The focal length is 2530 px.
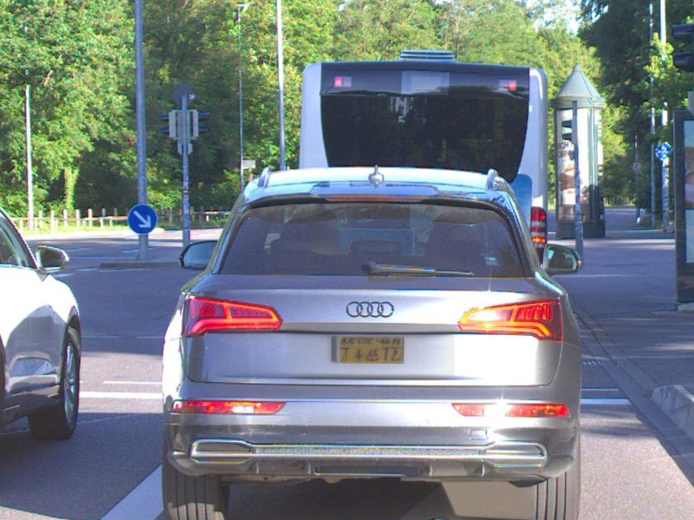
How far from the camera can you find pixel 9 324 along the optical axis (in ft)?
42.9

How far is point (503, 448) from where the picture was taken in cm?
1036

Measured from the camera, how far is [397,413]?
10.3 meters

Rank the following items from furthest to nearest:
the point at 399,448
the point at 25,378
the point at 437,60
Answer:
the point at 437,60, the point at 25,378, the point at 399,448

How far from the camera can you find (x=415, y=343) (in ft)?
34.2

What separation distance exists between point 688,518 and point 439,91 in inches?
518

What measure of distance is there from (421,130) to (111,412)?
729cm

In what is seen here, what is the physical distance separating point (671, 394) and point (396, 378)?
9.28 meters

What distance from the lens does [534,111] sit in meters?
24.2

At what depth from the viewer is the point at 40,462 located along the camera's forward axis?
14490mm

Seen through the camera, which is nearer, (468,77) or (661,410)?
(661,410)

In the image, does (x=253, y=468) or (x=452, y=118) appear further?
(x=452, y=118)

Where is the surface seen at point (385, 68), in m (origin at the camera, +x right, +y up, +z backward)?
(0.38, 1.86, -24.82)

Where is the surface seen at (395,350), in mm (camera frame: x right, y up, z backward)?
(200, -373, -10488)

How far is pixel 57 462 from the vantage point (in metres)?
14.5

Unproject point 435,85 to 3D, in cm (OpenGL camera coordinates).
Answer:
(88, 171, -2495)

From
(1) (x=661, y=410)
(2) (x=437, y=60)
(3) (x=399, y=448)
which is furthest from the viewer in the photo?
(2) (x=437, y=60)

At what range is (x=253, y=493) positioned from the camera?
36.7 ft

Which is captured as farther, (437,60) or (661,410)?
(437,60)

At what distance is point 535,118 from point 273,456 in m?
14.3

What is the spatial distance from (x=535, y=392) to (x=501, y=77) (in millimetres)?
14233

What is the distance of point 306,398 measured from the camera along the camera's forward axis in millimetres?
10464

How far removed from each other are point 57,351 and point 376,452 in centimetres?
455
